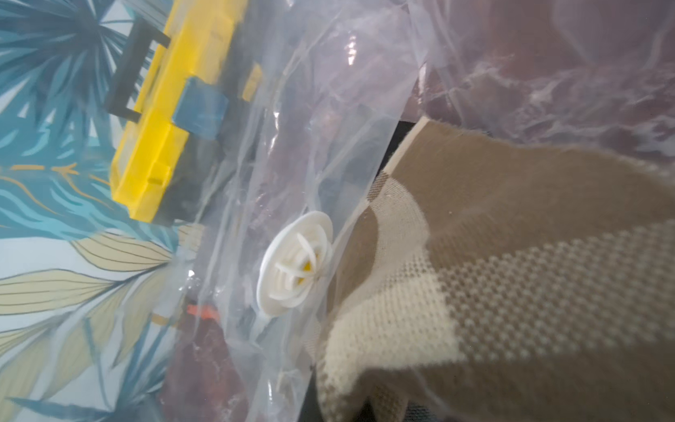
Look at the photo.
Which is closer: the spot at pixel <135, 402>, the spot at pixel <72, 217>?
The spot at pixel <72, 217>
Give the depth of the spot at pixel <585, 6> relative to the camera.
About 228 millimetres
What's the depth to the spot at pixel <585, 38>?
About 223 millimetres
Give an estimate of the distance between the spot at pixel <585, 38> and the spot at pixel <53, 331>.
About 810 millimetres
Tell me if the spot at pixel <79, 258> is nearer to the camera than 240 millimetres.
No
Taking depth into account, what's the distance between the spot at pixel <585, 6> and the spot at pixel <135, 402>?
About 894 millimetres
